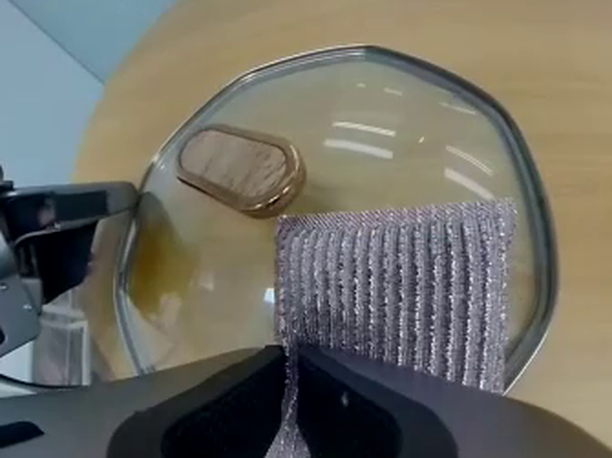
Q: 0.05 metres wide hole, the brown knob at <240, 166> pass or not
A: yes
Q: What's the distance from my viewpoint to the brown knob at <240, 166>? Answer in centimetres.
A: 11.1 centimetres
